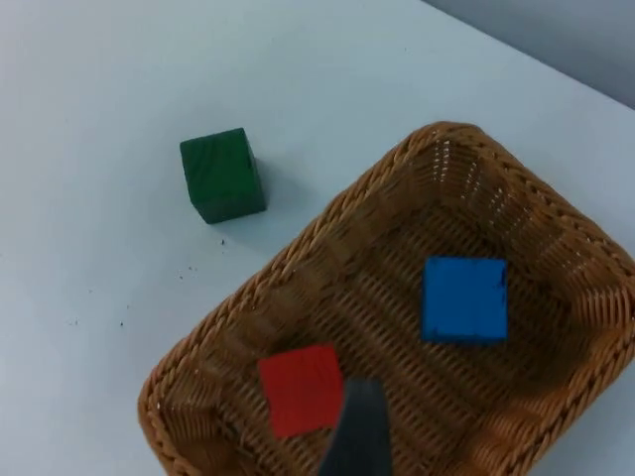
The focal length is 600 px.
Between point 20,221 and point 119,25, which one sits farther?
point 119,25

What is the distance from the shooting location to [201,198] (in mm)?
424

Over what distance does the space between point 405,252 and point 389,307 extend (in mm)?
43

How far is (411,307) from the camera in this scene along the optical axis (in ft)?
1.42

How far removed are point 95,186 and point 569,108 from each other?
0.38 m

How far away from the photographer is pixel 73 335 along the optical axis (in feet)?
1.48

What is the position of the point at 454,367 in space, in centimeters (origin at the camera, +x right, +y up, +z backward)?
(9.6, -7.8, -42.0)

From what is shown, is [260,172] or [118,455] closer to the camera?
[118,455]

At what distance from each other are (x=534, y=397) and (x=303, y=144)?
254 millimetres

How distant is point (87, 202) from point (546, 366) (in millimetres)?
364

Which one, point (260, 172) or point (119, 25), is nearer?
point (260, 172)

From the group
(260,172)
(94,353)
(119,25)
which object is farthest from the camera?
(119,25)

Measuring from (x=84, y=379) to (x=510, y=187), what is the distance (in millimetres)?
329

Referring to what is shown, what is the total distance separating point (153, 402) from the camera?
37.1 cm

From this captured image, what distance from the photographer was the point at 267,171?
0.48 m

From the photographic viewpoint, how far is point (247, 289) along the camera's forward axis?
1.275 feet

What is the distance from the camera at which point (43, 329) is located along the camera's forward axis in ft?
1.49

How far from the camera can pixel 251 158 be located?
443 mm

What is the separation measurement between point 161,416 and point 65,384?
0.11 m

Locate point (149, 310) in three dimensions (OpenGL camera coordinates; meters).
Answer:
(-0.125, -0.042, -0.454)

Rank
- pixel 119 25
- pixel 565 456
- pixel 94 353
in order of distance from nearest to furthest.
pixel 565 456, pixel 94 353, pixel 119 25

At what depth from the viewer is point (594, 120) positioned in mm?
477

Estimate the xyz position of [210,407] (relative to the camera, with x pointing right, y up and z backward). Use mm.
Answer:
(-72, -104, -415)
